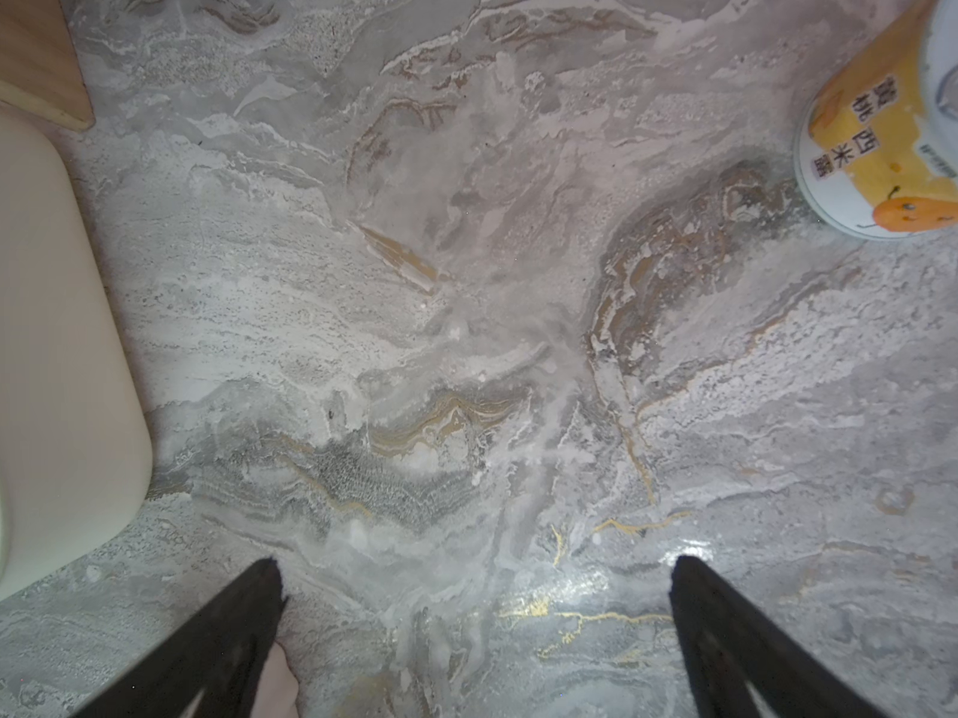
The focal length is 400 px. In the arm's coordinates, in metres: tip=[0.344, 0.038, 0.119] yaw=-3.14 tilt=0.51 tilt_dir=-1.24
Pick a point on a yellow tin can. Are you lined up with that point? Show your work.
Yellow tin can: at (919, 148)
Spot straight below the gripper: (510, 465)
Error right in the image ~ 0.130 m
Error up in the image ~ 0.112 m
Image right, in the arm's axes = (cos(yaw), sin(yaw)) = (cos(-3.14), sin(-3.14)) = (-1.000, -0.002)
Image up, in the arm's axes = (-sin(yaw), cos(yaw)) = (0.002, -1.000)
Move = error right * image right + error up * image up = 0.130 * (-1.000, -0.002) + 0.112 * (0.002, -1.000) = (-0.130, -0.112) m
Goal = tip + move = (0.344, 0.038) + (-0.130, -0.112) = (0.214, -0.074) m
Length of the move = sqrt((-0.130)**2 + (-0.112)**2) = 0.172 m
Lined up (within 0.02 m)? 0.172 >= 0.02, so no
